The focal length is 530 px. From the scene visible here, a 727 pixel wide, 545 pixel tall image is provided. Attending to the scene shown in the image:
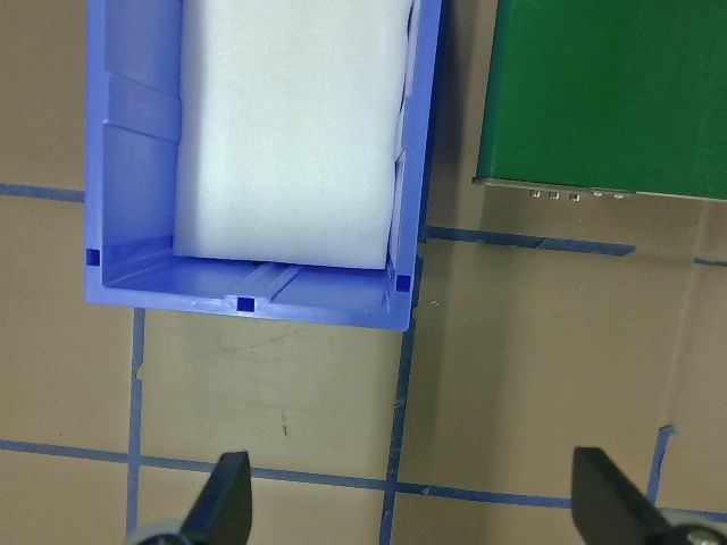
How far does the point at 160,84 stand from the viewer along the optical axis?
383 mm

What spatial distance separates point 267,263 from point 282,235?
27 millimetres

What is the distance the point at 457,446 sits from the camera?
483 millimetres

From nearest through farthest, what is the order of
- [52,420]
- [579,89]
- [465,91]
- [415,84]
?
1. [415,84]
2. [579,89]
3. [465,91]
4. [52,420]

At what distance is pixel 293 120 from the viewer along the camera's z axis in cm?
41.2

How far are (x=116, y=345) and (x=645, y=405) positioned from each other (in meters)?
0.48

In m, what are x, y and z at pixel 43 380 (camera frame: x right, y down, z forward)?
(-0.300, 0.100, 0.485)

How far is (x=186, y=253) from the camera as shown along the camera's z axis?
428 mm

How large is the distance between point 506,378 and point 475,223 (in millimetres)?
143

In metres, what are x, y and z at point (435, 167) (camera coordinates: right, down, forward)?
(0.057, -0.089, 0.444)

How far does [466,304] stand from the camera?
1.515ft

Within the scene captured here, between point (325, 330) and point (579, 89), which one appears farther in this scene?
point (325, 330)

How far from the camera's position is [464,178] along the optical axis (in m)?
0.44

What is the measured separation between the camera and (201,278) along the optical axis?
383 mm

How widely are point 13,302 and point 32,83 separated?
0.19 meters

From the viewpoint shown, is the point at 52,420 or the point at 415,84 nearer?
the point at 415,84

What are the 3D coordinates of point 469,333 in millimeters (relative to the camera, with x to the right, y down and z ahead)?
(90, 53, 466)

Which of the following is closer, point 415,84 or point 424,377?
point 415,84

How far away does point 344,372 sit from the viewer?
18.70 inches

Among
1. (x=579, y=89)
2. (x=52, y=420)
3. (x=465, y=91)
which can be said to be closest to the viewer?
(x=579, y=89)

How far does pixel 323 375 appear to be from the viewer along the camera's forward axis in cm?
47.6

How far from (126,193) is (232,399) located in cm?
21.5

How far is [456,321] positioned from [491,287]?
43 mm
